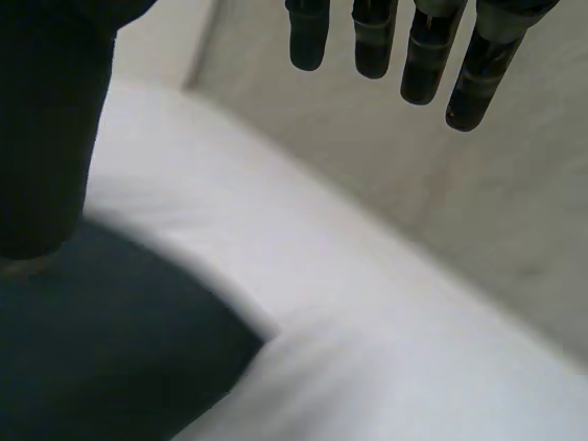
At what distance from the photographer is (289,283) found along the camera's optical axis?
42.9 centimetres

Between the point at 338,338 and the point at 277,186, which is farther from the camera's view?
the point at 277,186

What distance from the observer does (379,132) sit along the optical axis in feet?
2.312

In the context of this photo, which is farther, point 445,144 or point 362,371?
point 445,144

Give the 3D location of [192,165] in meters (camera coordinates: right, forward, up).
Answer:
(-0.142, 0.577, 0.077)

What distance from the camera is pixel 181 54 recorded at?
2.913ft

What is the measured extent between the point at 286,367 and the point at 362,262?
0.810 feet

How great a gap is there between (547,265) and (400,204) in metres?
0.233

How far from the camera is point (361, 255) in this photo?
56.8cm

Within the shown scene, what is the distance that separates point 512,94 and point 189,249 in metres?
0.498

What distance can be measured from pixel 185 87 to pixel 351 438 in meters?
0.851

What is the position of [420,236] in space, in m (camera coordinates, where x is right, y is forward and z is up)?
(0.210, 0.684, -0.027)

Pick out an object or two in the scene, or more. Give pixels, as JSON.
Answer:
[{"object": "shorts", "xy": [86, 361]}]

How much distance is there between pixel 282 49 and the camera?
0.801m

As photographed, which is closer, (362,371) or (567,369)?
(362,371)

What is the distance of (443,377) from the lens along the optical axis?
40.0 centimetres

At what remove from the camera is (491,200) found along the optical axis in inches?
24.25

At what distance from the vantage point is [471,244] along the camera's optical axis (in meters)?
0.638
